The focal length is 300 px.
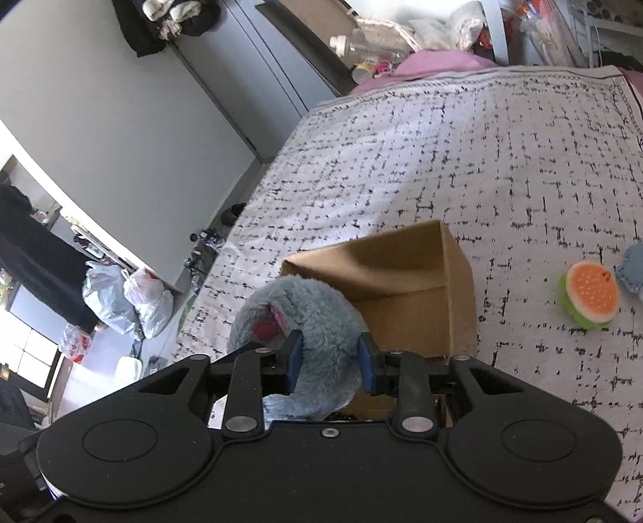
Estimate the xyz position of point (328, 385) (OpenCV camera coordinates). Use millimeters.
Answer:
(-1, 53, 126)

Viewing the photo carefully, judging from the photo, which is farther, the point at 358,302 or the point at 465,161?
the point at 465,161

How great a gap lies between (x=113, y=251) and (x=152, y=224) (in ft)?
0.85

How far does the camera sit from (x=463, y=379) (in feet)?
0.24

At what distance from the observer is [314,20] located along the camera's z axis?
0.68 m

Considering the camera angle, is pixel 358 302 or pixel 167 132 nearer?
pixel 358 302

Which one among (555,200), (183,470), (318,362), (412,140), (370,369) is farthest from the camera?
(412,140)

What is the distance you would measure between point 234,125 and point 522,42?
58.67 inches

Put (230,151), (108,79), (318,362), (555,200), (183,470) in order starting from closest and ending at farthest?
1. (183,470)
2. (318,362)
3. (555,200)
4. (108,79)
5. (230,151)

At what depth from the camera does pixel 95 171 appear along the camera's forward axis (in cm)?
93.7

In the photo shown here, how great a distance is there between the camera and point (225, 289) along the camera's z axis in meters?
0.45

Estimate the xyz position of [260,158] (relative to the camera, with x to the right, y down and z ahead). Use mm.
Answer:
(-419, -641, 1691)

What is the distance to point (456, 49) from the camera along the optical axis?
1.912 feet

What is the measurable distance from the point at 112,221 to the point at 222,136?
772mm

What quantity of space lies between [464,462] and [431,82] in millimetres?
642

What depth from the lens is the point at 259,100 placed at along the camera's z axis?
4.375ft

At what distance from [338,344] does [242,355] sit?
0.05m

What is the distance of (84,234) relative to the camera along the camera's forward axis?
1128mm

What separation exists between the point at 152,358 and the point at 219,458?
147.8 cm

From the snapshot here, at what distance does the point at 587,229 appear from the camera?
220 mm

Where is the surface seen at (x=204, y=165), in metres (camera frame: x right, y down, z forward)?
(-0.663, -0.528, 1.426)

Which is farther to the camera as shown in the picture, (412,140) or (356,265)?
(412,140)

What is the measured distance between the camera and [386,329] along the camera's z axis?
0.922ft
